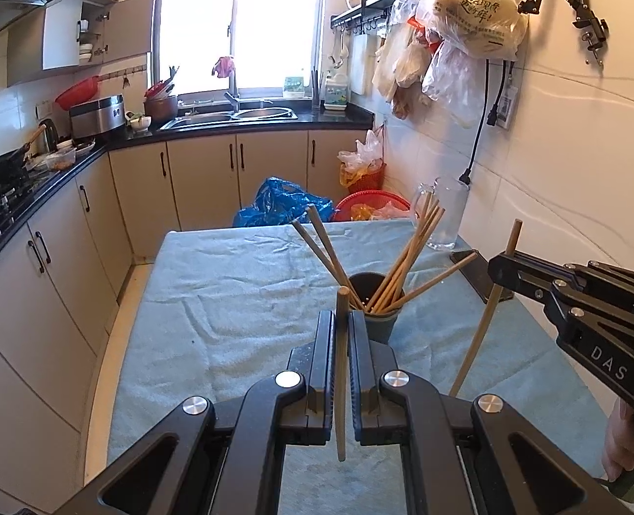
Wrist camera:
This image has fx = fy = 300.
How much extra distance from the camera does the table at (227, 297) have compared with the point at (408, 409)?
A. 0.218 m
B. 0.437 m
B
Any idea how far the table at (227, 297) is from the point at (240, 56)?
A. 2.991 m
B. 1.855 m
B
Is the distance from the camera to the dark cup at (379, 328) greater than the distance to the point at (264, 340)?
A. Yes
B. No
B
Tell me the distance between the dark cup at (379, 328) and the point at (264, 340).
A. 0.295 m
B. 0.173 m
B
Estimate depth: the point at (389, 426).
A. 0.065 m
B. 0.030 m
A
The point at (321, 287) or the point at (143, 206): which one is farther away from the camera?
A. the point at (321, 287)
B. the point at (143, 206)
B
